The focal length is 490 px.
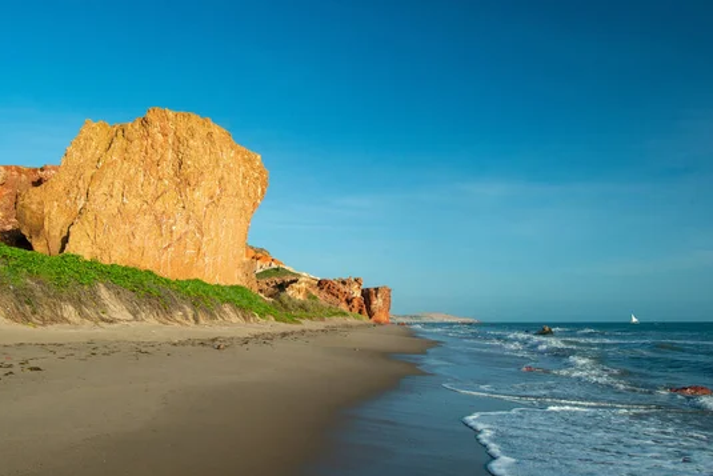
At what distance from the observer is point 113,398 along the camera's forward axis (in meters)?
6.71

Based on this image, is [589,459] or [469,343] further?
[469,343]

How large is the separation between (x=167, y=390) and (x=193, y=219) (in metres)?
23.8

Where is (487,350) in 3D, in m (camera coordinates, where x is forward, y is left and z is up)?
(29.31, -7.81, -6.72)

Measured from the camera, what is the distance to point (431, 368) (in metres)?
17.2

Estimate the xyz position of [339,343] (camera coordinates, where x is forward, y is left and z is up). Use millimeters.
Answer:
(24038, 873, -5214)

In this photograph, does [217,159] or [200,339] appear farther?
[217,159]

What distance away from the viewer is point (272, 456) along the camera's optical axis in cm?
532

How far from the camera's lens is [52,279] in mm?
14712

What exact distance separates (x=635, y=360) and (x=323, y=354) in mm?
15436

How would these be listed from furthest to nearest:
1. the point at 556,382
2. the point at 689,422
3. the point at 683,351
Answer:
the point at 683,351 → the point at 556,382 → the point at 689,422

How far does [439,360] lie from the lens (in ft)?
67.9

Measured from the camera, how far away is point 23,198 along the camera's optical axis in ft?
83.9

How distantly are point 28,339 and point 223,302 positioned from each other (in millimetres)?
15195

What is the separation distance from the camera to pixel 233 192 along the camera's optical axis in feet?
112

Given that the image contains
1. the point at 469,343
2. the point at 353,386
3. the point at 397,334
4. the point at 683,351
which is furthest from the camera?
the point at 397,334

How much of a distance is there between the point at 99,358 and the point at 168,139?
22303 mm

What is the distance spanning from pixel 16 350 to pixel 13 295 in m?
4.36

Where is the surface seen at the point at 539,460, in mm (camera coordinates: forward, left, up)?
(6068, -2254, -2753)

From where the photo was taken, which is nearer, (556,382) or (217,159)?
(556,382)

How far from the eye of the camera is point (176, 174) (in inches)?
1161

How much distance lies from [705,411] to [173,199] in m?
26.8

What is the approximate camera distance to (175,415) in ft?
21.0
